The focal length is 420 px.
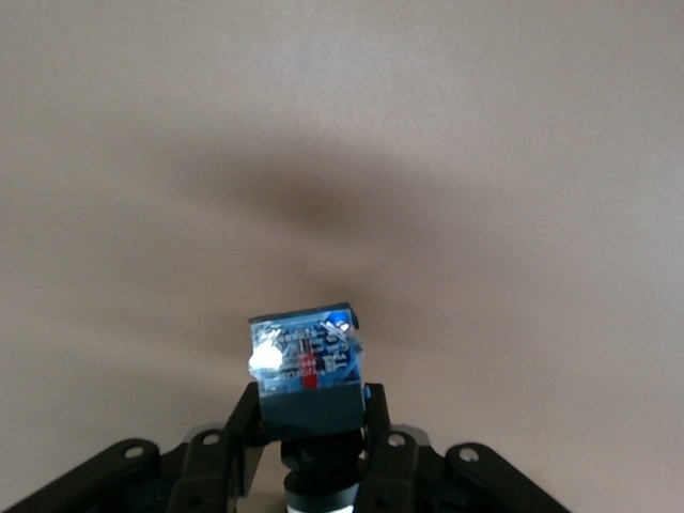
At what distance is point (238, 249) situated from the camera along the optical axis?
9.06 inches

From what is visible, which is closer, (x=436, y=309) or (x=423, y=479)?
(x=423, y=479)

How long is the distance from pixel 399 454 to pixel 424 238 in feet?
0.457

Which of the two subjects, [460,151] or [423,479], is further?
[460,151]

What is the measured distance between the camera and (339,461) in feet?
0.417

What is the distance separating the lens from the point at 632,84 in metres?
0.208

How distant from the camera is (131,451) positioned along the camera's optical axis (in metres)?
0.109

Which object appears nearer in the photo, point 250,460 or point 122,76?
point 250,460

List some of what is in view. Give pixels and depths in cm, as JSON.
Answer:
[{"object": "button", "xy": [308, 369], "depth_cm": 12.7}]

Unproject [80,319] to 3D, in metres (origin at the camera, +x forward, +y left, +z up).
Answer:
(0.241, 0.155, -0.036)

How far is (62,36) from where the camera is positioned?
7.70 inches

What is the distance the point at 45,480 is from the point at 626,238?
1.308 ft

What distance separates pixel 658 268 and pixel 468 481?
0.700ft

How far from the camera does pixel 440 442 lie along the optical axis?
10.81 inches

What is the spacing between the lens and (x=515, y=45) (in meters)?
0.201

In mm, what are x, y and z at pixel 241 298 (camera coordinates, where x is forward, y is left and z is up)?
(239, 60, -23)

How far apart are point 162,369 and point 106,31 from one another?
0.185 metres

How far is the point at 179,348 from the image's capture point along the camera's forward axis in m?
0.248
